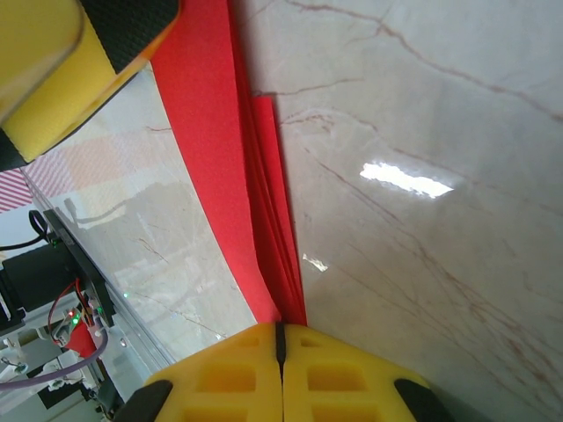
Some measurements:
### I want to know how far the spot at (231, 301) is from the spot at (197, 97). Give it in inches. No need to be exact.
3 inches.

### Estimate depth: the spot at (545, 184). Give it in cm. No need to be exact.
4 centimeters.

